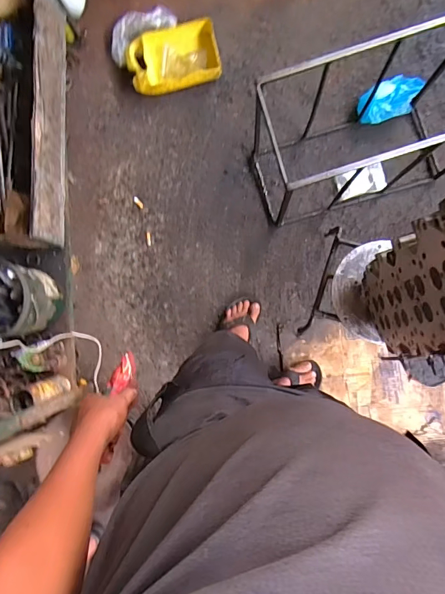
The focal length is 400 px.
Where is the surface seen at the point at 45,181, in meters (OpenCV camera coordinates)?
(-0.476, -0.312, 1.074)

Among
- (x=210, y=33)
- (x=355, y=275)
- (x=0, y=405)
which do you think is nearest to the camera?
(x=355, y=275)

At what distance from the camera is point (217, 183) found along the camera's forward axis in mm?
1287

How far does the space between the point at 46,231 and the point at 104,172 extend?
0.364 m

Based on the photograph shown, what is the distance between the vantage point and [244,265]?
126.7cm

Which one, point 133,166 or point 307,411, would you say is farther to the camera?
point 133,166

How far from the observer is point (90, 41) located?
134.5cm

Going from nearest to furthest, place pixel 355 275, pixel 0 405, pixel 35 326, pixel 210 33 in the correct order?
1. pixel 355 275
2. pixel 35 326
3. pixel 0 405
4. pixel 210 33

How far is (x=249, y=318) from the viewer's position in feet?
4.038

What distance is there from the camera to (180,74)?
128.2 centimetres

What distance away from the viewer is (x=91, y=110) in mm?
1338

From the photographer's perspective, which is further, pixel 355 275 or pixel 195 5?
pixel 195 5

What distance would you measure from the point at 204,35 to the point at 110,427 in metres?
1.264

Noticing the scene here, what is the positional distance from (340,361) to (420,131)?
73.9 centimetres

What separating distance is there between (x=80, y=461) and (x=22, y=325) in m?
0.665

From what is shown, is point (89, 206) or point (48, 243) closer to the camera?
point (48, 243)

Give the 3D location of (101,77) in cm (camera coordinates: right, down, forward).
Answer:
(-40.5, -73.5, 133.9)

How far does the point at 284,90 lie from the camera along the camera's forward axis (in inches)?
49.94

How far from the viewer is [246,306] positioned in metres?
1.235

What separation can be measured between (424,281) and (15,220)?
3.384 ft

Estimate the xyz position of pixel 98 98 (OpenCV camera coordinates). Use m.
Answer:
(-0.416, -0.665, 1.336)

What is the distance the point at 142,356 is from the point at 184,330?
0.161m

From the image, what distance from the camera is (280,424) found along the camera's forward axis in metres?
0.290
